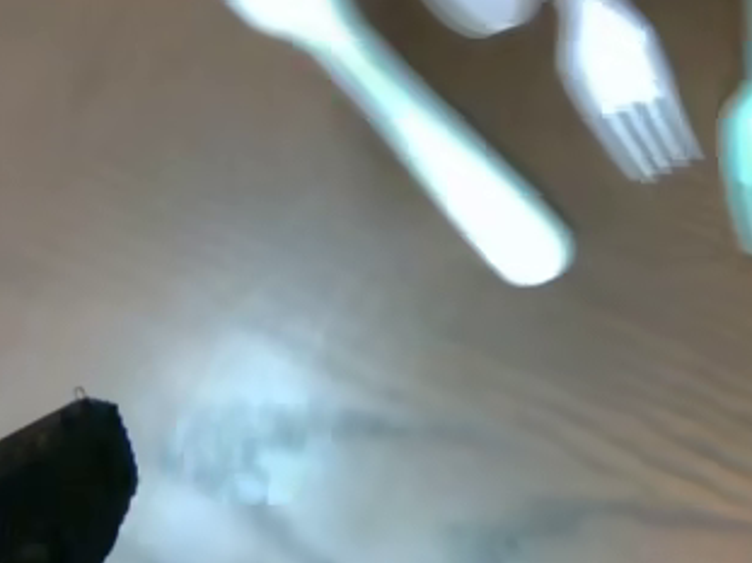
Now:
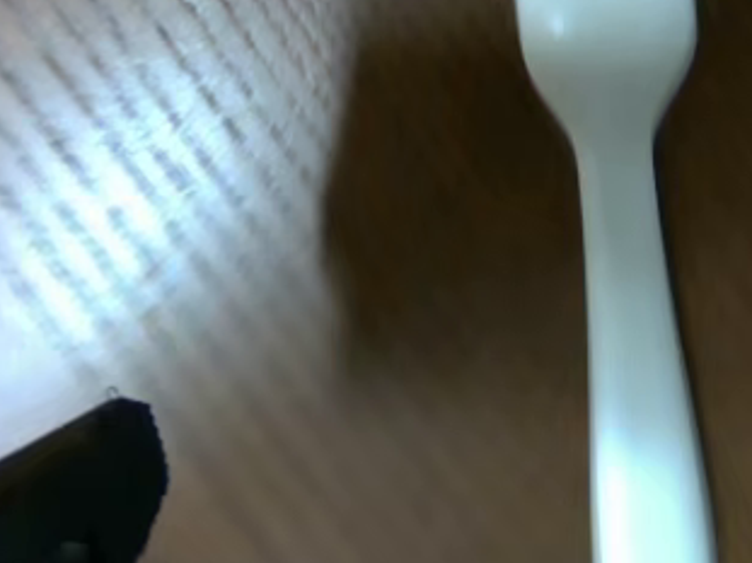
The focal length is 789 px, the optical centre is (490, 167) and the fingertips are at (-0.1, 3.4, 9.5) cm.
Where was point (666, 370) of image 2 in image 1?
[442, 123]
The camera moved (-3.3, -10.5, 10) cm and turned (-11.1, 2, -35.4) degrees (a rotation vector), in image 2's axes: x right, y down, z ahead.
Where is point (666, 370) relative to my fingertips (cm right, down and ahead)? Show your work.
Match in image 1: (442, 123)
Lens distortion: small
With the camera's turn undone = (442, 123) rotated by (11.1, -2, 35.4) degrees = (496, -54)
Shift in y = -54 - 370 = -424 px
Pixels from centre = -54 - 167 = -221 px
Depth = (focal length * move down - pixels from centre * move ahead) / shift = (789 * (-10.5) - (-221) * 10) / (-424) = (-8284.5 - (-2210)) / (-424) = -6074.5 / (-424) = 14.3 cm
Right of the camera = (x - centre x) * depth / focal length = (666 - 490) * 14.3 / 789 = 3.2 cm
Down from the camera = (y - centre y) * depth / focal length = (370 - 167) * 14.3 / 789 = 3.7 cm
Offset = (right, down, depth) - fingertips = (3.2, 3.7, 14.3) - (-0.1, 3.4, 9.5) = (3.3, 0.3, 4.8) cm
Would closing now pinch that exact spot? no
